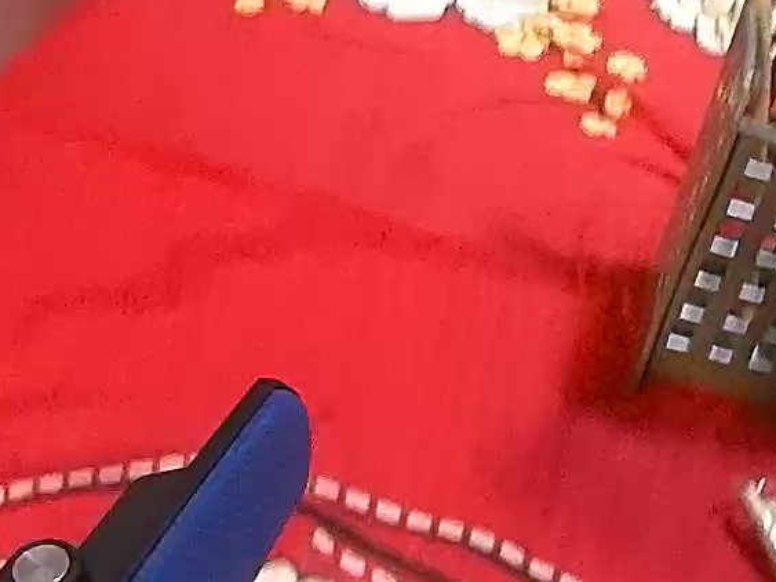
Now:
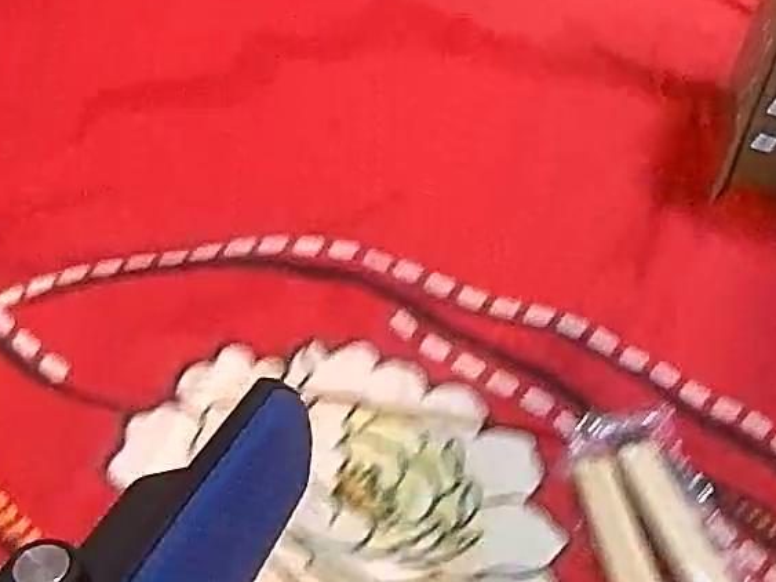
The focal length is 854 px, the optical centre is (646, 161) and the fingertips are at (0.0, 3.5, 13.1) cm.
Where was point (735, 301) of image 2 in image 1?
[643, 505]
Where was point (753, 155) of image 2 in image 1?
[667, 354]
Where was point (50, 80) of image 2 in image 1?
out of view
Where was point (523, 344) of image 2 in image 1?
[435, 558]
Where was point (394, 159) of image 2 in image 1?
[318, 369]
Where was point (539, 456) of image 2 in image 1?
out of view
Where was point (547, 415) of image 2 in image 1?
out of view
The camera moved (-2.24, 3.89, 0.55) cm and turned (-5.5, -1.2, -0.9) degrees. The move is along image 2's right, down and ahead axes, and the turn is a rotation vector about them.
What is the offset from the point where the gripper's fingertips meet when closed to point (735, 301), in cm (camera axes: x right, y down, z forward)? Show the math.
Match in image 1: (643, 505)
Lens distortion: too large to triangulate
Depth by eye ≈ 24.0 cm
Right of the camera = (x − centre x) × depth / focal length = (735 − 646) × 24.0 / 854 = 2.5 cm
Down from the camera = (y − centre y) × depth / focal length = (301 − 161) × 24.0 / 854 = 3.9 cm
From the fingertips = (right, down, depth) − fingertips = (2.5, 3.9, 24.0) − (0.0, 3.5, 13.1) = (2.5, 0.4, 10.9) cm
Is that point where the fingertips would close? no
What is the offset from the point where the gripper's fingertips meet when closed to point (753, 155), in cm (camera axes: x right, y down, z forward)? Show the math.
Match in image 1: (667, 354)
Lens distortion: small
With the camera's turn undone = (667, 354) rotated by (5.5, 1.2, 0.9) degrees = (682, 270)
Parallax in y = 270 − 155 = 115 px
Pixels from centre = 270 − 161 = 109 px
Depth = (focal length × move down − pixels from centre × move ahead) / parallax = (854 × 3.89 − 109 × 0.55) / 115 = (3322.06 − 59.95) / 115 = 3262.11 / 115 = 28.4 cm
Right of the camera = (x − centre x) × depth / focal length = (753 − 646) × 28.4 / 854 = 3.6 cm
Down from the camera = (y − centre y) × depth / focal length = (155 − 161) × 28.4 / 854 = -0.2 cm
From the fingertips = (right, down, depth) − fingertips = (3.6, -0.2, 28.4) − (0.0, 3.5, 13.1) = (3.6, -3.7, 15.3) cm
Is that point where the fingertips would close? no
